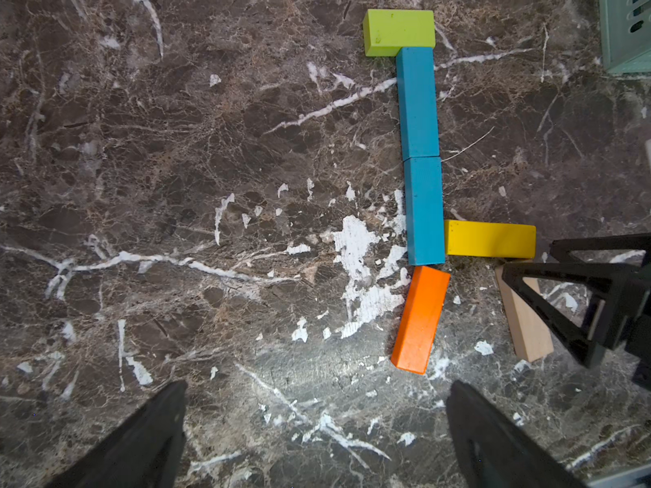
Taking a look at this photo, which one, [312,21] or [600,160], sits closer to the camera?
[312,21]

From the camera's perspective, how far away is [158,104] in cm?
22.1

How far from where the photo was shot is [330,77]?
0.807 feet

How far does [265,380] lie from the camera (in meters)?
0.240

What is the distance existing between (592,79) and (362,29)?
9.86 inches

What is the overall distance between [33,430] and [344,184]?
1.034ft

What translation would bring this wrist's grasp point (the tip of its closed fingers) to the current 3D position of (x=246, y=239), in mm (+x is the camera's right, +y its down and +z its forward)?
(-66, -54, 141)

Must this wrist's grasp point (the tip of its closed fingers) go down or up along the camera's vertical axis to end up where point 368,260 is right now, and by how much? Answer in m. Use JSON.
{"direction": "up", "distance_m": 0.036}

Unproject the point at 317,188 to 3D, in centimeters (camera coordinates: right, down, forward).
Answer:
(-0.8, -4.7, 24.6)

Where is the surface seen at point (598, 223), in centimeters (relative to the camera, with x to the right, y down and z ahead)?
(29.1, -2.0, 30.1)

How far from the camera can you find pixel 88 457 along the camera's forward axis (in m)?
0.062

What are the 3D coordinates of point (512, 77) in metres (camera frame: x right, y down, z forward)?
(0.186, -0.155, 0.278)

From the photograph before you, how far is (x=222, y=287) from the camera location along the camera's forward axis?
0.233 metres

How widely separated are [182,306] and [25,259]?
0.400ft

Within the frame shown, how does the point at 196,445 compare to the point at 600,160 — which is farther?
the point at 600,160

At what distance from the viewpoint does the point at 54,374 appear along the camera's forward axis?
0.693ft

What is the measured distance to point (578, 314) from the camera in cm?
29.8

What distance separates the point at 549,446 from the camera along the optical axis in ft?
0.967

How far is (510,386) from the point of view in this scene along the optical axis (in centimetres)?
28.6

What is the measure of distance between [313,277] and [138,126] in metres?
0.187

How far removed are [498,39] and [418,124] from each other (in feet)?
0.425

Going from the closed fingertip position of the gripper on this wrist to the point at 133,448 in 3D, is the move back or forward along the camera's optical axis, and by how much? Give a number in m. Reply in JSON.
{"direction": "back", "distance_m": 0.029}

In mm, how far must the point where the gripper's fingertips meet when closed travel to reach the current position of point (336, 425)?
191

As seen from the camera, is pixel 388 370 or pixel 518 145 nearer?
pixel 388 370

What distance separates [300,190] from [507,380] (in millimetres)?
276
